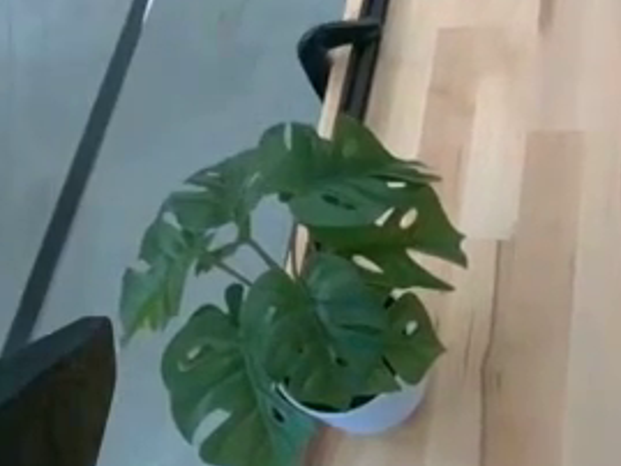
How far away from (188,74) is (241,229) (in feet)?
5.532

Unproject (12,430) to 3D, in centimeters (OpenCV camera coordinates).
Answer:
(-3.1, 2.1, 7.8)

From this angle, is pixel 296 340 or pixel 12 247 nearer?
pixel 296 340

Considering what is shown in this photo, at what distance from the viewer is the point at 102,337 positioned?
4.09 inches

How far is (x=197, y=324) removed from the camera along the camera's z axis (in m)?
0.379

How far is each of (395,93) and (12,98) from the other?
1.862 metres

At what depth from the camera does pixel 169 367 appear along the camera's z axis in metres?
0.385

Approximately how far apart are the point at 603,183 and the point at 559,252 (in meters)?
0.064

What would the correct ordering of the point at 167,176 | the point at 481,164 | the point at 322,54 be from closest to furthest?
the point at 481,164 < the point at 322,54 < the point at 167,176

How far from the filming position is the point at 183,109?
194.5cm

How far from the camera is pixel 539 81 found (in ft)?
2.004

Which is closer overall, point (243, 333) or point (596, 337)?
point (243, 333)

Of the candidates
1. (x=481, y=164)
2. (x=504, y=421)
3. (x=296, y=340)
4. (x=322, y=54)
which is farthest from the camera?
(x=322, y=54)

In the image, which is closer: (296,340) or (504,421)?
(296,340)

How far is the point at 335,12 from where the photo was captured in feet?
6.209

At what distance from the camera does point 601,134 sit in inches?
22.47

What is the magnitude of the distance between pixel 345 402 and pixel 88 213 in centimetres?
165.6

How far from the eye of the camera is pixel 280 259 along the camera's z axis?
385 millimetres

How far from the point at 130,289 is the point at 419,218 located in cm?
16.5

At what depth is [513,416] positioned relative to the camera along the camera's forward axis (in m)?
0.505

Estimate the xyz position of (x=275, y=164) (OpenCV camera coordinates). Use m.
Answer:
(-0.018, -0.035, 0.385)

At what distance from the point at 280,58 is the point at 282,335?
1.623 m

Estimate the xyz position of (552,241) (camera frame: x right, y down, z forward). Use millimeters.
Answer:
(178, 6, 548)
